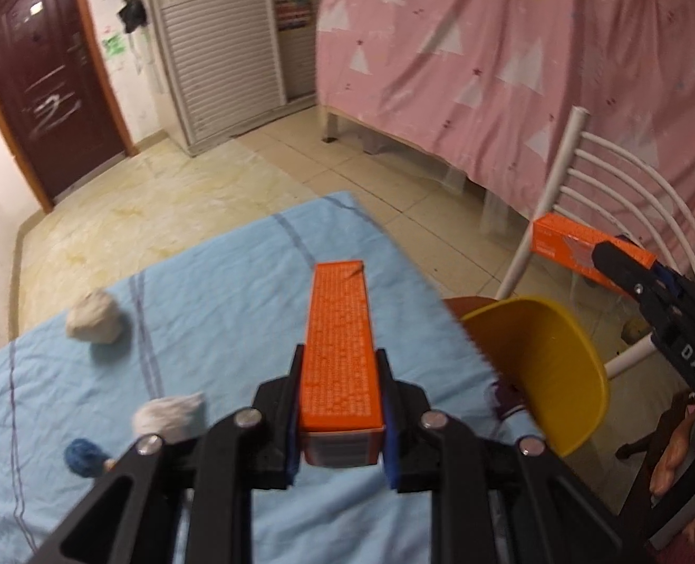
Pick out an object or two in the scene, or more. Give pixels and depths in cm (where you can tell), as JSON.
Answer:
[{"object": "blue-covered table", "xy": [240, 277], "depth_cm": 28.0}, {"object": "white metal chair", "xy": [599, 182], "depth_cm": 38.0}, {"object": "brown door", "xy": [45, 77]}, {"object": "blue scrap", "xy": [82, 456]}, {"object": "long orange box", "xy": [339, 340], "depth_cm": 11.0}, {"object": "white shutter cupboard", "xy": [214, 45], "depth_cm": 143.8}]

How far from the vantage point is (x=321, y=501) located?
0.168m

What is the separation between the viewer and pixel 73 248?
55.14 inches

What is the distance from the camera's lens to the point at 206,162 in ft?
5.894

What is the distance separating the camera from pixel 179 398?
8.10 inches

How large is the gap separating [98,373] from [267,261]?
7.56 inches

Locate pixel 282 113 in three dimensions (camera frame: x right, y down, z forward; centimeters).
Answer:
(-46.4, -122.8, 210.9)

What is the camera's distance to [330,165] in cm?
170.9

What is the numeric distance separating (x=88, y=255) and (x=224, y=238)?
1666 millimetres

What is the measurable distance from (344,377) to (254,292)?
0.192 metres

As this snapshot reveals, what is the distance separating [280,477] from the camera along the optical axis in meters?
0.066

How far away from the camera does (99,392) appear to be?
0.679ft

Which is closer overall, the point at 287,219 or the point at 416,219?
the point at 287,219

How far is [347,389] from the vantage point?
92 millimetres

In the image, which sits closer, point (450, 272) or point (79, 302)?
point (79, 302)

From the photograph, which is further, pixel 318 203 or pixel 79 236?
pixel 79 236

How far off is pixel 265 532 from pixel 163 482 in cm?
14.7

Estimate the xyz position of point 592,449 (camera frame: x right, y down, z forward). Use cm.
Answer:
(84.9, 57.7, 76.7)
